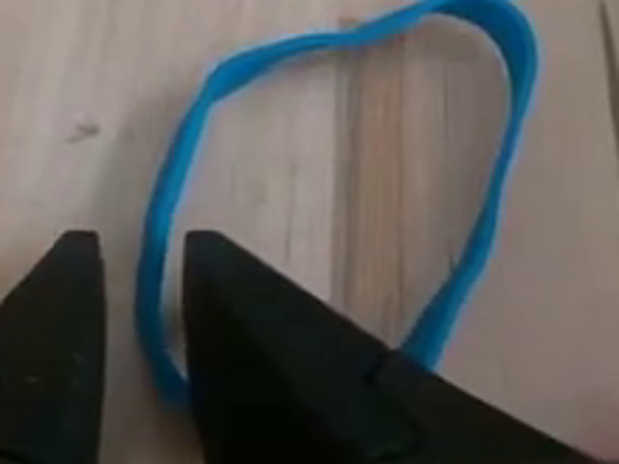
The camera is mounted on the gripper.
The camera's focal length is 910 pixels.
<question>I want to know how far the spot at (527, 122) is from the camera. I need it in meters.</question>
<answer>0.143</answer>
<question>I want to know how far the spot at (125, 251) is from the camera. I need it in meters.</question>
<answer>0.113</answer>
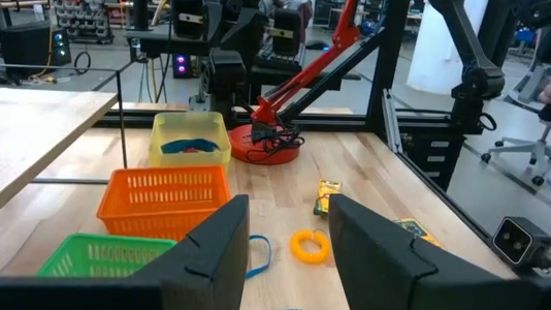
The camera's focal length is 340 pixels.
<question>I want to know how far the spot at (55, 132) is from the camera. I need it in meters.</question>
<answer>0.337</answer>
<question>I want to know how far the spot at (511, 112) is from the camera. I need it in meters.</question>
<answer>3.530</answer>
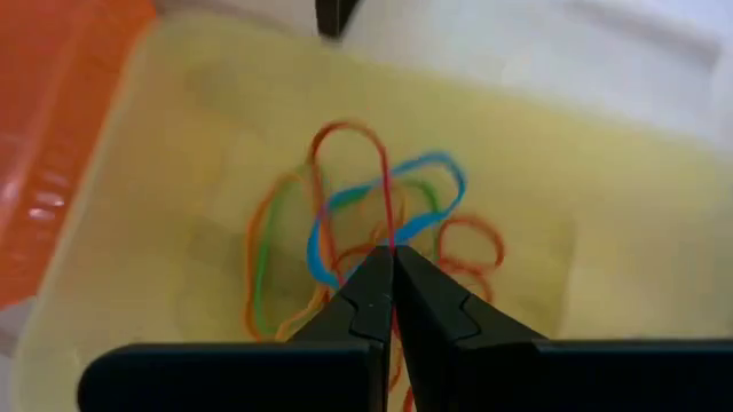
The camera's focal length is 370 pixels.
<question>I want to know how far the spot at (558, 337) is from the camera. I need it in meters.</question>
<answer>0.166</answer>
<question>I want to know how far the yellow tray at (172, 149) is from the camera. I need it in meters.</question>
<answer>0.179</answer>
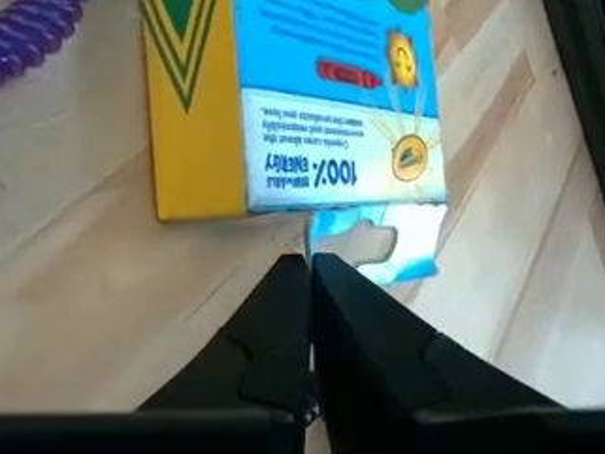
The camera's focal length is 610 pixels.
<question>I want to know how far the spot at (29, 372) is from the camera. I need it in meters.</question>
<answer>0.077</answer>
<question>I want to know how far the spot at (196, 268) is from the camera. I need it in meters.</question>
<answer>0.099</answer>
